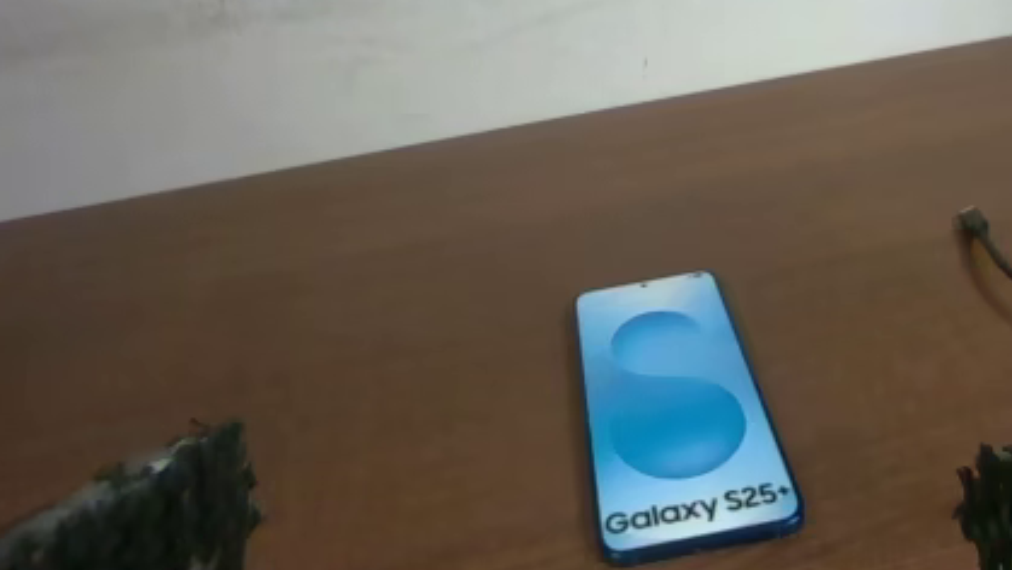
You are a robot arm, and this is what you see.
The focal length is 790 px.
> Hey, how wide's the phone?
Around 2.9 inches.
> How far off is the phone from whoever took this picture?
Around 11.9 inches.
